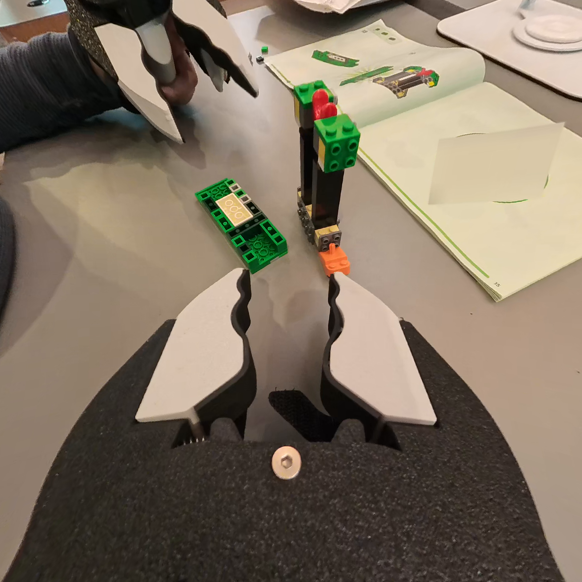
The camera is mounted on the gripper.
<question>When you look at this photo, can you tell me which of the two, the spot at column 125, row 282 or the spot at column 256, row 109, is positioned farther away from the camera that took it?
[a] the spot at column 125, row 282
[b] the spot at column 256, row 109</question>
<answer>b</answer>
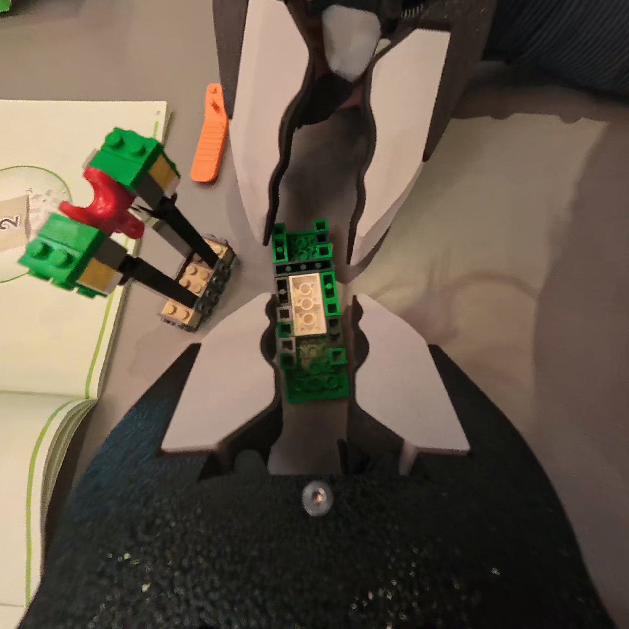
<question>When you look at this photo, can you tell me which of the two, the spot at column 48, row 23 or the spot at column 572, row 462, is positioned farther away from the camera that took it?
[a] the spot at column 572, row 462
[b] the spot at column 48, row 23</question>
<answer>b</answer>
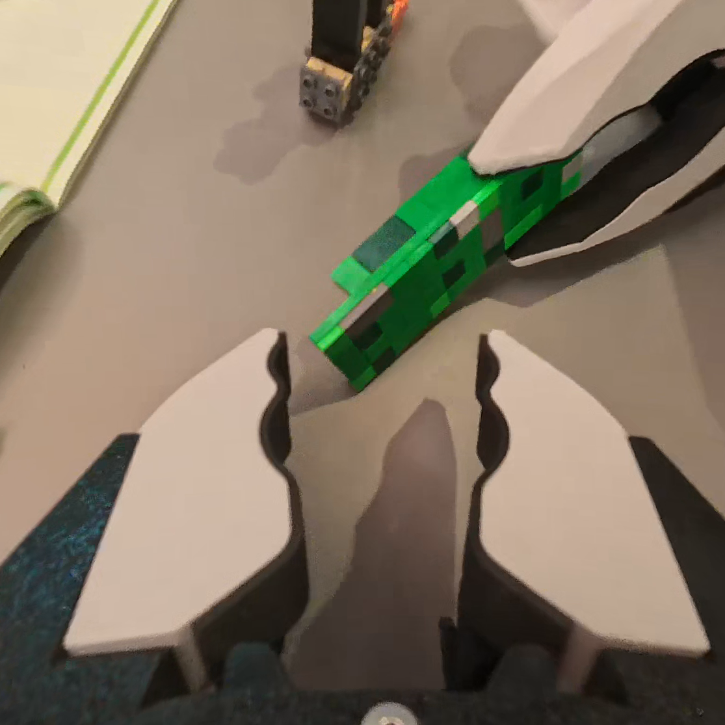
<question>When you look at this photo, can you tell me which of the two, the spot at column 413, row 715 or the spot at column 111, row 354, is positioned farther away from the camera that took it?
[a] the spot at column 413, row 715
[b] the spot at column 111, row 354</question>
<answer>b</answer>
